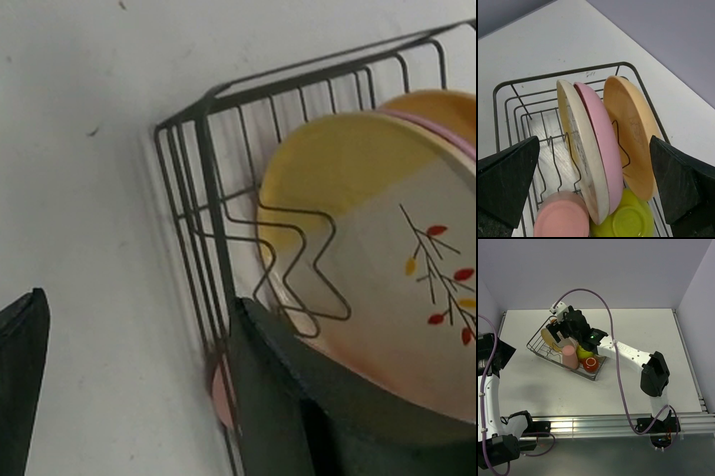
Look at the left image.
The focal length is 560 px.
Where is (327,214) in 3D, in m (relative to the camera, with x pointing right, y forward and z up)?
(0.058, 0.385, 0.016)

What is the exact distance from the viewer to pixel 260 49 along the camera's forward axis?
1.425ft

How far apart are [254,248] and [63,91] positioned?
19.4 centimetres

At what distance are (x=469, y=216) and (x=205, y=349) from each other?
217mm

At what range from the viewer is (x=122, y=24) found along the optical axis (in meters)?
0.37

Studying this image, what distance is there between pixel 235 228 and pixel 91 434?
188 mm

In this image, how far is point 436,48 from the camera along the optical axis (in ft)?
1.81

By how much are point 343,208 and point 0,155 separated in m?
0.22

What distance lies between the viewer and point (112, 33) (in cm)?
36.2

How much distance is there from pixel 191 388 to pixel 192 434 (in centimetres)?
4.1

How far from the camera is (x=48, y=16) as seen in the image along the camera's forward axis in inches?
13.20

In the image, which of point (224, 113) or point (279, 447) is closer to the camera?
point (279, 447)

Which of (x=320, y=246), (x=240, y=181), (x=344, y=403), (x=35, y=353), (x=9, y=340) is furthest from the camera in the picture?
(x=240, y=181)

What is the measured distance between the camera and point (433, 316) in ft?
1.17

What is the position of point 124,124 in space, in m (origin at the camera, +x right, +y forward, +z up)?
(-0.078, 0.376, 0.078)

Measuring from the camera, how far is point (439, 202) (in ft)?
1.06

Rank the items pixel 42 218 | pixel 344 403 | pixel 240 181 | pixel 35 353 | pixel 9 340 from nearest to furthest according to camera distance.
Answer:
1. pixel 344 403
2. pixel 9 340
3. pixel 35 353
4. pixel 42 218
5. pixel 240 181

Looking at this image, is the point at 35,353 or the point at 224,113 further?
the point at 224,113

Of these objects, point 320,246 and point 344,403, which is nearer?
point 344,403

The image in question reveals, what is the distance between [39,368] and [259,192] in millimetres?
328

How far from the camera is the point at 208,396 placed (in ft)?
1.48

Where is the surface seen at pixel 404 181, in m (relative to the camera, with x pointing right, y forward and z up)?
(0.093, 0.333, 0.032)

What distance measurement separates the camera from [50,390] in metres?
0.37
